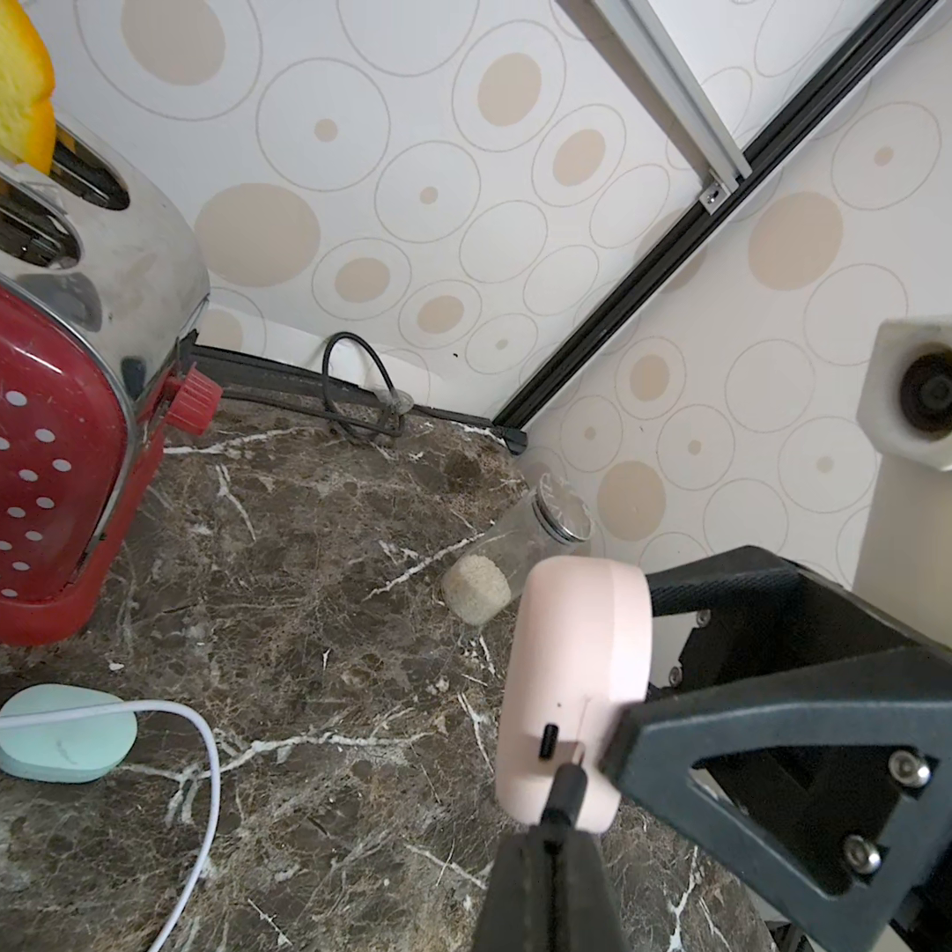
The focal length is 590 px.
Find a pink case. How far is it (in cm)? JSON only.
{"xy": [582, 625], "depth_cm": 12.0}
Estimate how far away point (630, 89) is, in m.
0.563
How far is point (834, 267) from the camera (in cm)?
68.1
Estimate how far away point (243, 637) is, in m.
0.420
